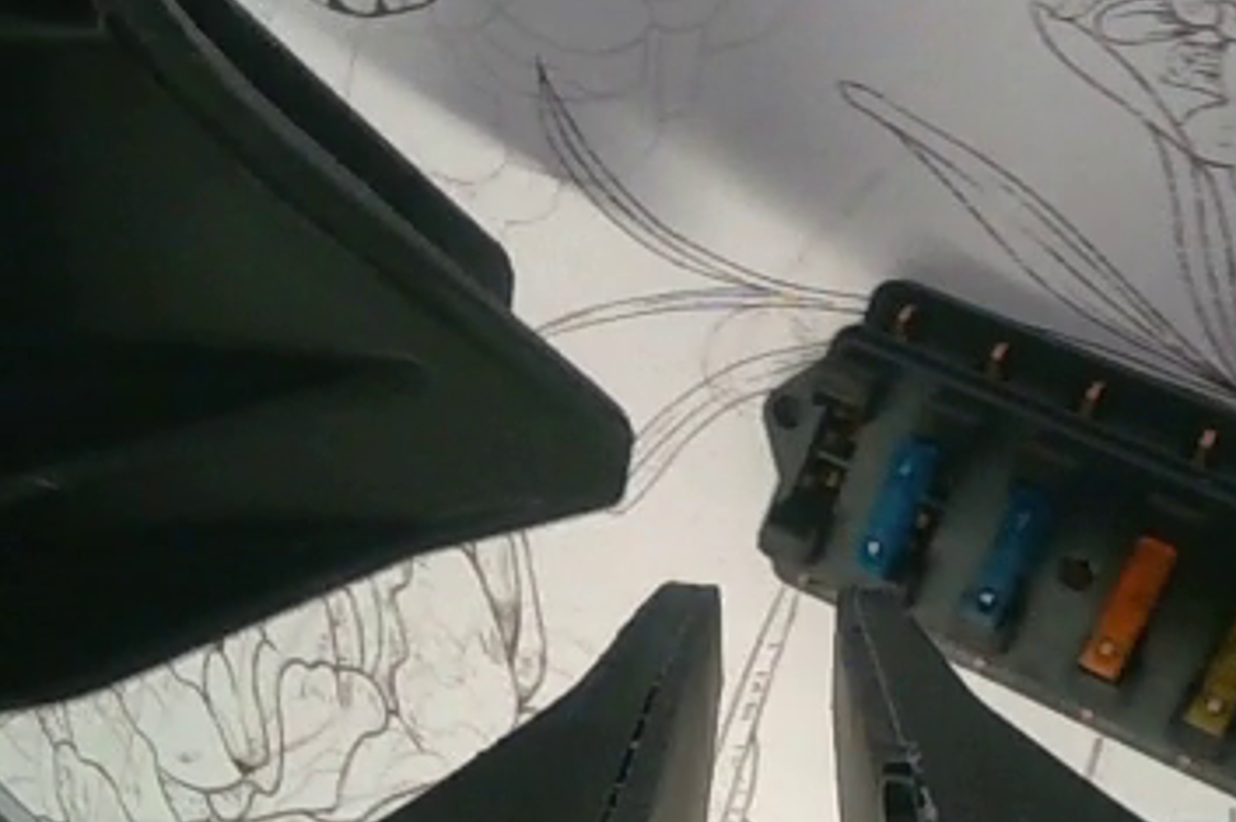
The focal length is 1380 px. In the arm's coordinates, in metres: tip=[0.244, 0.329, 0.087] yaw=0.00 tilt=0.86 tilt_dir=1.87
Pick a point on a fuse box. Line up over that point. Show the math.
Fuse box: pixel (1115, 540)
Spot straight below the gripper: (875, 555)
Error right in the image ≈ 0.034 m
Error up in the image ≈ 0.004 m
Image right, in the arm's axes = (cos(yaw), sin(yaw)) = (cos(0.00), sin(0.00)) = (1.000, 0.000)
Image up, in the arm's axes = (-sin(yaw), cos(yaw)) = (0.000, 1.000)
Move = error right × image right + error up × image up = 0.034 × (1.000, 0.000) + 0.004 × (0.000, 1.000) = (0.034, 0.004) m
Goal = tip + move = (0.244, 0.329) + (0.034, 0.004) = (0.278, 0.333) m
Distance to move = √(0.034² + 0.004²) = 0.034 m
Already lined up (within 0.02 m)? 0.034 ≥ 0.02, so no
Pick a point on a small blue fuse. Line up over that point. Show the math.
Small blue fuse: pixel (1013, 550)
Spot straight below the gripper: (875, 555)
Error right in the image ≈ 0.020 m
Error up in the image ≈ 0.002 m
Image right, in the arm's axes = (cos(yaw), sin(yaw)) = (cos(0.00), sin(0.00)) = (1.000, 0.000)
Image up, in the arm's axes = (-sin(yaw), cos(yaw)) = (0.000, 1.000)
Move = error right × image right + error up × image up = 0.020 × (1.000, 0.000) + 0.002 × (0.000, 1.000) = (0.020, 0.002) m
Goal = tip + move = (0.244, 0.329) + (0.020, 0.002) = (0.264, 0.331) m
Distance to move = √(0.020² + 0.002²) = 0.02010 m
Already lined up (within 0.02 m)? 0.02010 ≥ 0.02, so no
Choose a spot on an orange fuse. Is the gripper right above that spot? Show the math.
Orange fuse: pixel (1122, 620)
Spot straight below the gripper: (875, 555)
Error right in the image ≈ 0.035 m
Error up in the image ≈ -0.006 m
Image right, in the arm's axes = (cos(yaw), sin(yaw)) = (cos(0.00), sin(0.00)) = (1.000, 0.000)
Image up, in the arm's axes = (-sin(yaw), cos(yaw)) = (0.000, 1.000)
Move = error right × image right + error up × image up = 0.035 × (1.000, 0.000) + (-0.006) × (0.000, 1.000) = (0.035, -0.006) m
Goal = tip + move = (0.244, 0.329) + (0.035, -0.006) = (0.279, 0.323) m
Distance to move = √(0.035² + (-0.006)²) = 0.036 m
Lined up (within 0.02 m)? 0.036 ≥ 0.02, so no
